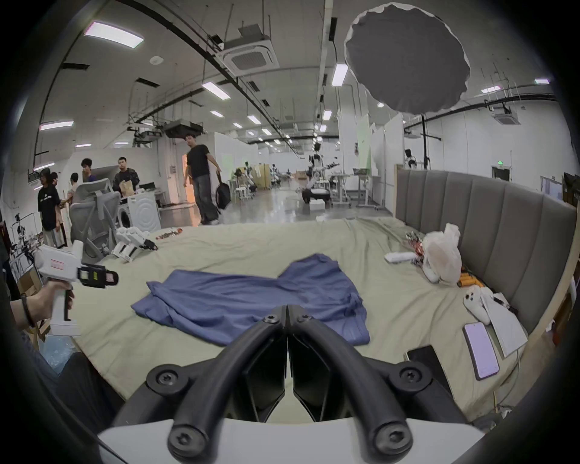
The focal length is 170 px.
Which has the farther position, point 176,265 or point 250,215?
point 250,215

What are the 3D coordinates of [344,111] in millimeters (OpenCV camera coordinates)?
(1907, -4283, 4895)

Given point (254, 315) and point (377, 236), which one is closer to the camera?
point (254, 315)

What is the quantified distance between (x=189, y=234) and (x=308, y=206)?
3209 mm

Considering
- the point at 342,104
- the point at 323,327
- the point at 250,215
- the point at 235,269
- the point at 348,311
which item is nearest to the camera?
the point at 323,327

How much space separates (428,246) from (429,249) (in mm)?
11

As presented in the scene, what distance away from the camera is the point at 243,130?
6.766 m

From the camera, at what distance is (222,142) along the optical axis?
641.9cm

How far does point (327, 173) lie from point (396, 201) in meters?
3.681

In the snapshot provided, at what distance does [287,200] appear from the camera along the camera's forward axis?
498.3 centimetres

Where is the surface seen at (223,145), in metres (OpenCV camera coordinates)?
(-2.905, -3.749, 6.478)

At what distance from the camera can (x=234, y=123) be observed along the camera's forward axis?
6.571 metres

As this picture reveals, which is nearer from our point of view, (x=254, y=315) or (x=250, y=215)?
(x=254, y=315)

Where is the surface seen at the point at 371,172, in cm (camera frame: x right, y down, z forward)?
(178.5, -132.4, 337.8)

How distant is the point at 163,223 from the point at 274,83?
6761 mm

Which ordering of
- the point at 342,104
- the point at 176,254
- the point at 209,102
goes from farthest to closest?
the point at 209,102 → the point at 342,104 → the point at 176,254

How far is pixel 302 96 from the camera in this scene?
600.4cm

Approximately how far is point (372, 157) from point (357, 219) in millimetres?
3381

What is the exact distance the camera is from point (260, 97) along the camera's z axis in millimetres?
6264

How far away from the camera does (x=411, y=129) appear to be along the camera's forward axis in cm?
667.9

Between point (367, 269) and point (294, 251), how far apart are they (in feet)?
1.012

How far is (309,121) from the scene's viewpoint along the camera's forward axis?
666.8cm

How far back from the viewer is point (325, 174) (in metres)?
4.472
